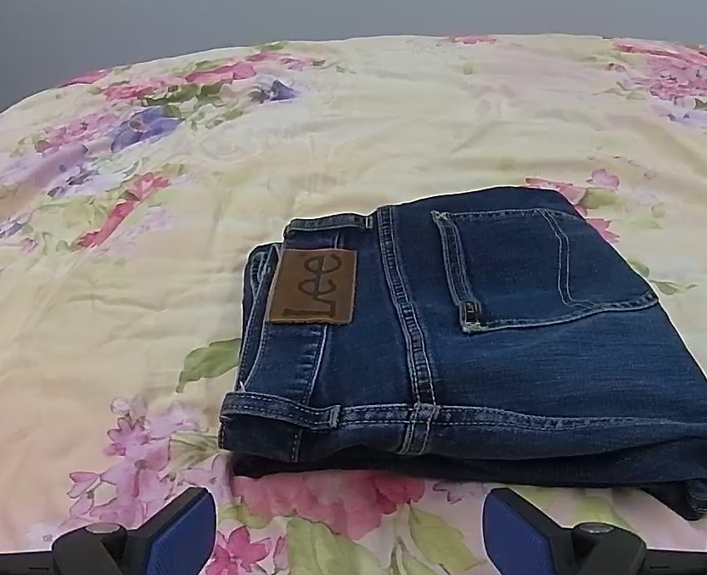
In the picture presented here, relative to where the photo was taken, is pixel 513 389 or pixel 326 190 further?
pixel 326 190

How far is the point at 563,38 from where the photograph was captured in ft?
3.092

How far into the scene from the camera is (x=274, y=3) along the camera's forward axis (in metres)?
2.002

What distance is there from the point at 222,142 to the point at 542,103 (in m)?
0.373

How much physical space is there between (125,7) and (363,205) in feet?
6.608

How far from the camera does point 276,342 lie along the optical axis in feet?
1.188

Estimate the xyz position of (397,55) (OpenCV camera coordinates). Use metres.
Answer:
(0.066, -0.350, 0.908)

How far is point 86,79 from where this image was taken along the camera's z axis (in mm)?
1064

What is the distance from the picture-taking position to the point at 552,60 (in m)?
0.847

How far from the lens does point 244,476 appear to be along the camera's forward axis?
31.3cm

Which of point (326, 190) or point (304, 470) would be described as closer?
point (304, 470)

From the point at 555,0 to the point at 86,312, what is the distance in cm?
190.1

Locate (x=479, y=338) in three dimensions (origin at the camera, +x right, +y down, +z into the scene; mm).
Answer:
(66, 26, 325)

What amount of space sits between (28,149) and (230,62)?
14.95 inches

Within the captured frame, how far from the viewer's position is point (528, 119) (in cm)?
66.8

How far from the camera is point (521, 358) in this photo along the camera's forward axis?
30.1 cm

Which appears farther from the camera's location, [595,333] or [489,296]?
[489,296]

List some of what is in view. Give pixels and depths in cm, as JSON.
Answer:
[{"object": "floral bedspread", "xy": [6, 334], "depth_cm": 41.9}]
